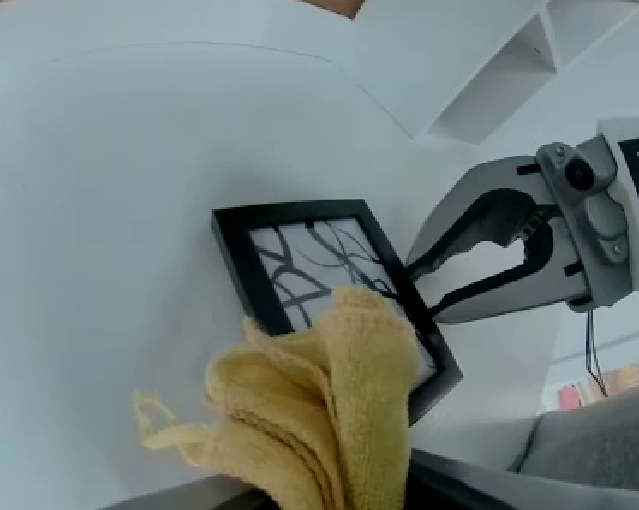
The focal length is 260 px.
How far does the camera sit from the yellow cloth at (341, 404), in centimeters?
6.1
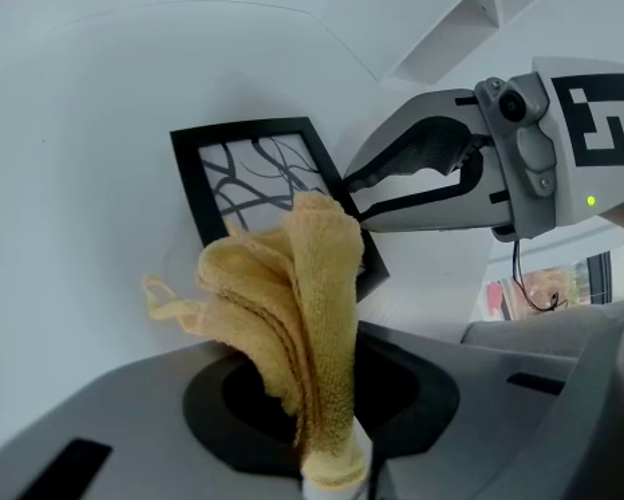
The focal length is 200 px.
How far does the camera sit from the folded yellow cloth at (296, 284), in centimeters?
7.3
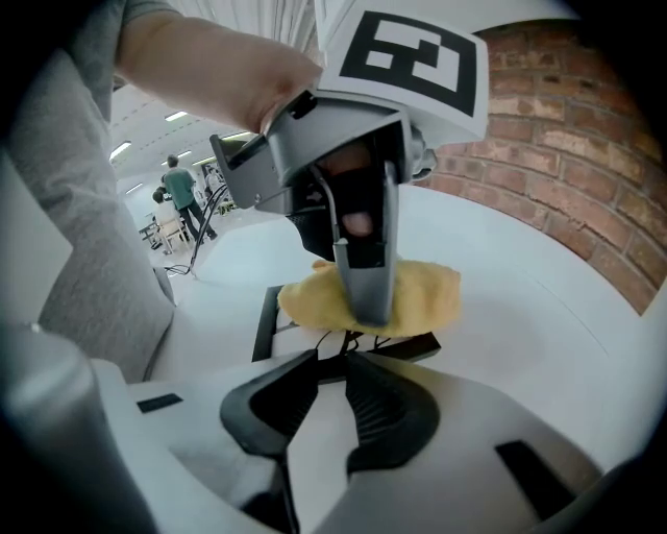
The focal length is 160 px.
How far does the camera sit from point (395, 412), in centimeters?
4.2
